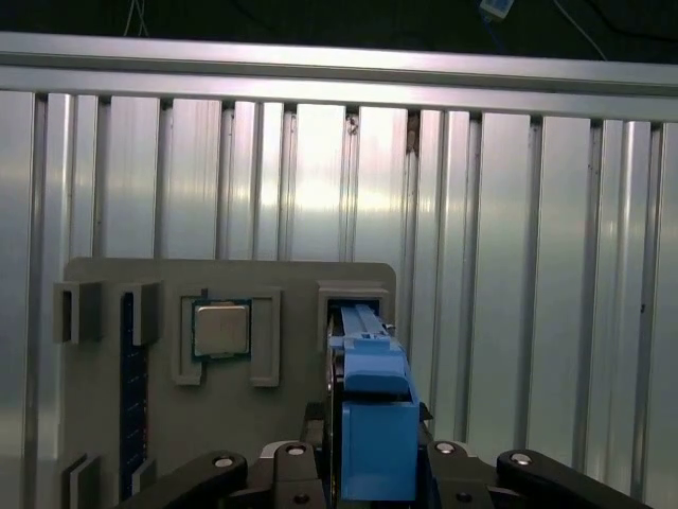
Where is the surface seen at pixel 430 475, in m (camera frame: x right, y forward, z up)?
(0.023, 0.103, -0.054)

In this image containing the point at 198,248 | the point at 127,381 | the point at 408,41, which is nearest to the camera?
the point at 127,381

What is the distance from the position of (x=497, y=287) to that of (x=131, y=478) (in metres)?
0.25

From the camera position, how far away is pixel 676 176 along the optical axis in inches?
10.82

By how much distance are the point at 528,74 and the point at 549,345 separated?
177 mm

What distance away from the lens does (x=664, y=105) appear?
0.889 ft

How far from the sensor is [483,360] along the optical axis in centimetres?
27.4

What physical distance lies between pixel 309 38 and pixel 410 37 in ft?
0.86

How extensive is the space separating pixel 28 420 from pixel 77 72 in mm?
228

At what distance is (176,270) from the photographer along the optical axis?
26.0 cm

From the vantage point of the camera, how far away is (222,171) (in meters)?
0.27

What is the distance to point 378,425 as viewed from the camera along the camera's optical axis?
0.11m

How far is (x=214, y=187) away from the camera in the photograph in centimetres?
27.1

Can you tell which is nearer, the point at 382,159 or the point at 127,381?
the point at 127,381

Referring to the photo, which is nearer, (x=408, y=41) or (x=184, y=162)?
(x=184, y=162)

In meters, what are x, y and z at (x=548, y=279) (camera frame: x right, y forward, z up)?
(0.139, 0.275, -0.013)

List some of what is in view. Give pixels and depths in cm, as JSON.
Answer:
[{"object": "blue bracket", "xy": [377, 424], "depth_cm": 11.4}]

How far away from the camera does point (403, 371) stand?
0.389 ft
